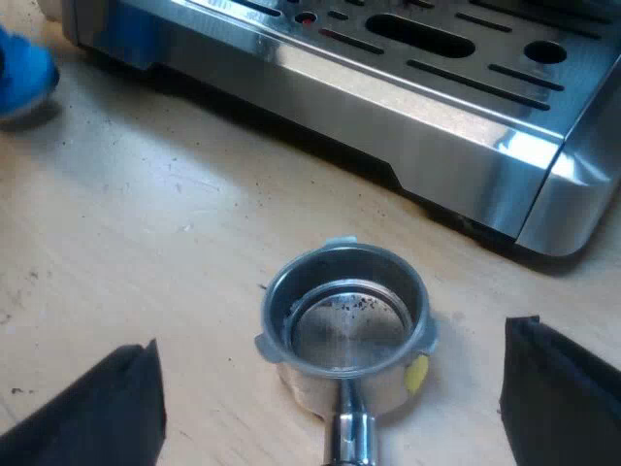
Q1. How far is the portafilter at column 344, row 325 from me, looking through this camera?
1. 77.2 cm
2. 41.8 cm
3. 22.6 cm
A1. 3.

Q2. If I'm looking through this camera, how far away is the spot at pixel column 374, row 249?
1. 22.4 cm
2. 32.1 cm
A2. 1.

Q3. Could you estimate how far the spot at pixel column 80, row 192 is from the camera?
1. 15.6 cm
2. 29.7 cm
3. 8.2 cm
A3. 2.

